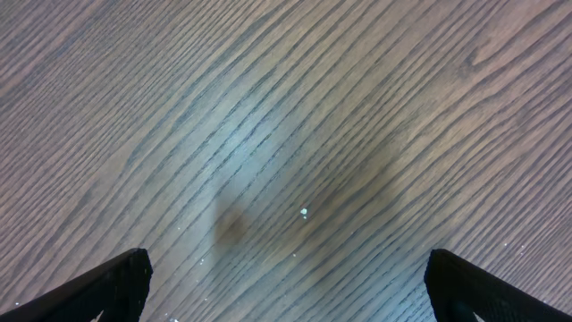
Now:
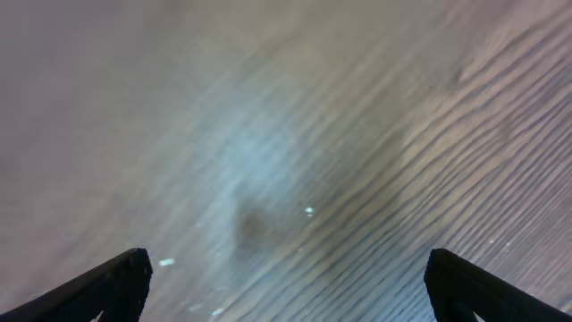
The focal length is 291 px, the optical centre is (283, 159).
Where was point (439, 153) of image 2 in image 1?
[449, 146]
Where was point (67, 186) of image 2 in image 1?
[27, 186]
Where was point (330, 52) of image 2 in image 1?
[327, 31]
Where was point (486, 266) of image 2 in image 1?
[499, 271]
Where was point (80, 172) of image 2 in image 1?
[42, 170]
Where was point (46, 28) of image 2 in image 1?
out of view
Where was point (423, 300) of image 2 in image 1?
[428, 307]
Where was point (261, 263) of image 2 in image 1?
[250, 271]
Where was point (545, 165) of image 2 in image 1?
[566, 159]
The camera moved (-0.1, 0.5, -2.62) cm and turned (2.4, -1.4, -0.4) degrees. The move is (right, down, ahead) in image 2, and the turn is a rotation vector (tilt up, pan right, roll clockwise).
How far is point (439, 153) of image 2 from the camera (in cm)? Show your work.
In image 1: (449, 146)
Lens distortion: small
Without the rotation = (449, 146) rotated by (-2.4, 1.4, 0.4) degrees = (458, 159)
Shift in x = 458 - 439 = 19 px
Pixels from centre = 458 - 283 = 175 px
Depth = (focal length * move right - pixels from centre * move ahead) / shift = (291 * (-0.1) - 175 * (-2.62)) / 19 = (-29.1 - (-458.5)) / 19 = 429.4 / 19 = 22.6 cm
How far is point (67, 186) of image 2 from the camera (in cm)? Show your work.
In image 1: (27, 186)
Lens distortion: small
Without the rotation = (27, 186) rotated by (-2.4, 1.4, 0.4) degrees = (38, 196)
Shift in x = 38 - 67 = -29 px
Pixels from centre = 38 - 283 = -245 px
Depth = (focal length * move right - pixels from centre * move ahead) / shift = (291 * (-0.1) - (-245) * (-2.62)) / (-29) = (-29.1 - 641.9) / (-29) = -671 / (-29) = 23.1 cm
